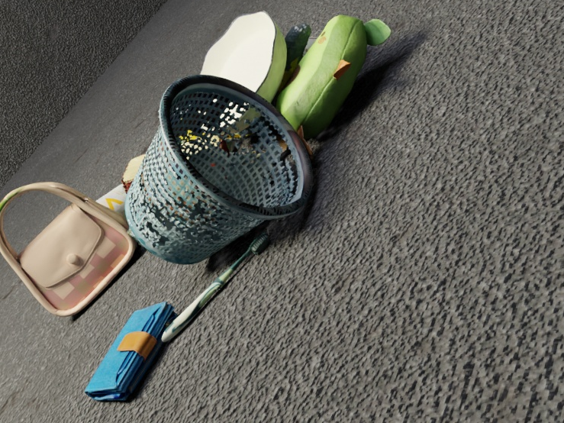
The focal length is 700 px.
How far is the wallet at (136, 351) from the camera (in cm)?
91.5
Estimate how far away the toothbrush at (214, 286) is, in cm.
89.4
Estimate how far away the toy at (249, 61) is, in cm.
117.5
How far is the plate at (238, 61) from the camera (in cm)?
108.2
